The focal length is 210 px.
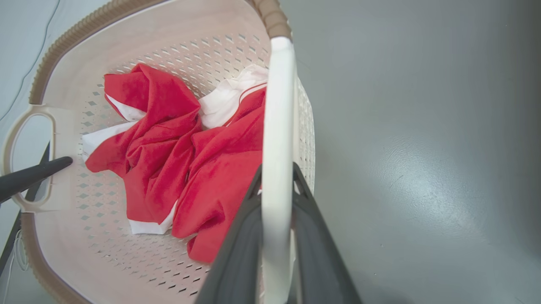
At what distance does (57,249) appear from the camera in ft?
0.649

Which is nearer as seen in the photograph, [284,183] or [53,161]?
[284,183]

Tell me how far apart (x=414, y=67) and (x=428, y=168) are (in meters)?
0.092

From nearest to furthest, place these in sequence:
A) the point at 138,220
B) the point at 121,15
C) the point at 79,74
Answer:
the point at 121,15 < the point at 79,74 < the point at 138,220

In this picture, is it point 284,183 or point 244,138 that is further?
point 244,138

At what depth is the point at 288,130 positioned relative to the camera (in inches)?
2.89

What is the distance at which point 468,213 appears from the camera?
6.32 inches

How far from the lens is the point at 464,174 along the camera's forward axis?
16.4 centimetres

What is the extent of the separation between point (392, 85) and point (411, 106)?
25 mm

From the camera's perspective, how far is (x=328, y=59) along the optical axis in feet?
0.712

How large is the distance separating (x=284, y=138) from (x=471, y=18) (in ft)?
0.737

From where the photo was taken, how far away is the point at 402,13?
19.4 cm

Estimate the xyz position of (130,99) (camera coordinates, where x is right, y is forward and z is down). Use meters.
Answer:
(-0.156, 0.228, -0.056)

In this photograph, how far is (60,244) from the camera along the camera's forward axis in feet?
0.666

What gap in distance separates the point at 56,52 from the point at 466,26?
379 millimetres

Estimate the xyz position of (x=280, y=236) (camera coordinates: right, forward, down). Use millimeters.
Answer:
(3, 71, 30)

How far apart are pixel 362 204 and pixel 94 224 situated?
29.9 cm

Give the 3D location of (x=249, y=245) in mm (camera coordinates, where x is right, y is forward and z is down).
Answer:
(-6, 63, 29)

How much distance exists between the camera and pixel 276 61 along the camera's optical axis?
0.082m

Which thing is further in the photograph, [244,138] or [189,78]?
[189,78]

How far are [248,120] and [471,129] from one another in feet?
0.610

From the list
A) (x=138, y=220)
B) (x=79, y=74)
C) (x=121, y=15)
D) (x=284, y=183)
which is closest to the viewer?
(x=284, y=183)

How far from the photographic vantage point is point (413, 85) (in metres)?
0.185
